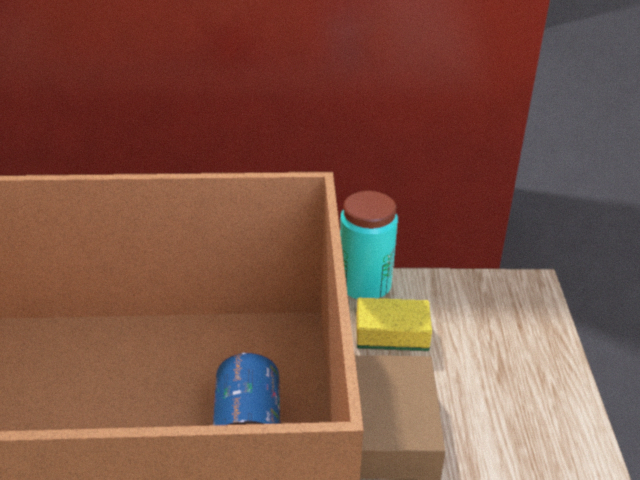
From where the picture was taken, the spot at x=3, y=327 is about 111.9 centimeters away.
The jar at pixel x=368, y=243 lies at roughly 111.4 centimeters from the camera.
Taking depth into account, the jar at pixel x=368, y=243 and the sponge at pixel x=393, y=324 are 11.0 centimeters apart.
The distance between the lens and the sponge at pixel x=393, y=324 is 109.0 centimeters.
Checking the spot at x=598, y=221 against the spot at x=375, y=373, the one with less depth is the spot at x=375, y=373.
Between the spot at x=375, y=373 and the box at pixel x=399, y=418, the distance is 7.2 centimeters.
In the real scene, the spot at x=26, y=300 and the spot at x=607, y=108 are separated by 240.3 centimeters, point to point.
For the spot at x=607, y=108 versus the spot at x=26, y=300, closer to the camera is the spot at x=26, y=300.
